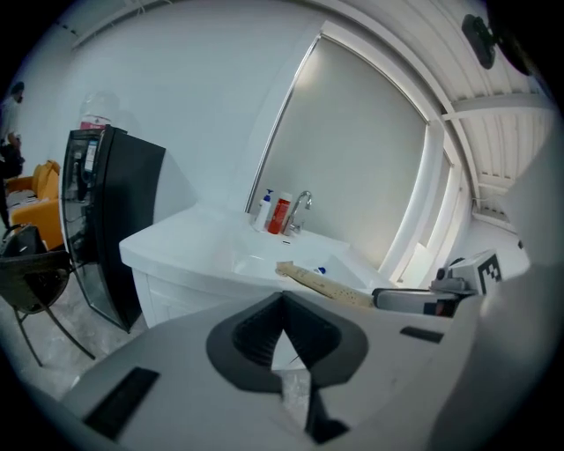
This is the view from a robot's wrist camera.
(1) Estimate the distance from the camera to the spot at pixel (361, 230). (Unit: cm) Digits only.
Solution: 111
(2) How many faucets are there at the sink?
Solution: There is one faucet at the sink.
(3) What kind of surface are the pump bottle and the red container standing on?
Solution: They are standing on a white sink counter.
(4) How far from the camera would you say the white sink counter at (172, 252) is in cm? Digits only.
Solution: 26
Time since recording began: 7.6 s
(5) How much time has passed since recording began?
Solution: 7.6 seconds
(6) How far from the camera would you say the spot at pixel (214, 287) is in cm? Digits only.
Solution: 25
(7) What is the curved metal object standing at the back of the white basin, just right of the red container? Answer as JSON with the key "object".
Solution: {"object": "faucet"}
(8) Along the viewing direction, how far away is the spot at pixel (329, 250) in cm? Digits only.
Solution: 78
